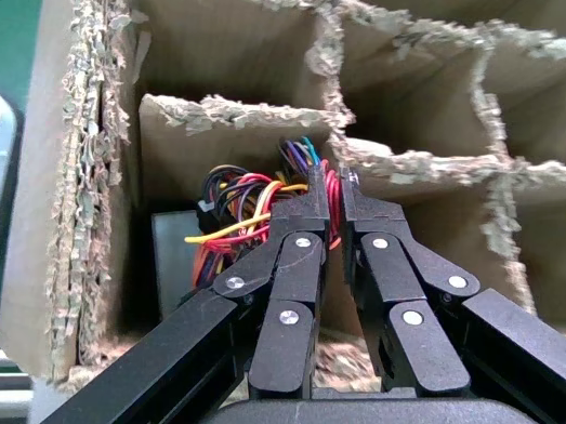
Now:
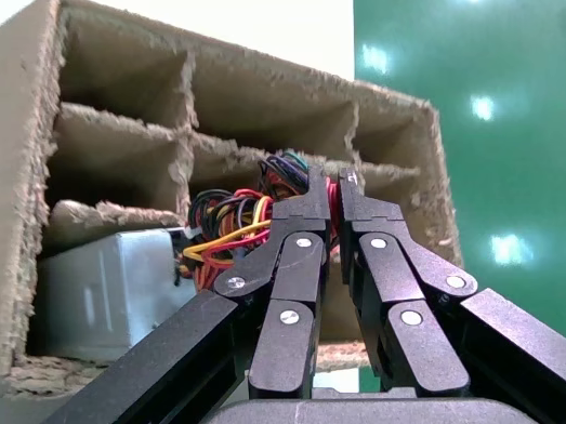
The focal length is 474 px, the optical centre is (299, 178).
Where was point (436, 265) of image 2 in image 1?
on the gripper
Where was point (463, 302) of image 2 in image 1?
on the gripper
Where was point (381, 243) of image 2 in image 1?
on the gripper
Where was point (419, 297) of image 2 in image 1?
on the gripper
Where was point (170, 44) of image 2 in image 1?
out of view
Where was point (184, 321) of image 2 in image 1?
on the gripper
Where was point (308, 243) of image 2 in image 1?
on the gripper
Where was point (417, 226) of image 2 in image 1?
out of view
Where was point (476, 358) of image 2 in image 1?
on the gripper
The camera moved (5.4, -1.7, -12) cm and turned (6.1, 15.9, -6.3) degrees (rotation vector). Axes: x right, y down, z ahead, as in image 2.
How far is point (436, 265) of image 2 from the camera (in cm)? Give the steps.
Same point in image 1: it moves with the camera, so can't triangulate
Depth by eye: about 10.6 cm
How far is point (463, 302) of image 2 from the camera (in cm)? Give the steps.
Same point in image 1: it moves with the camera, so can't triangulate
Depth by eye: about 9.4 cm
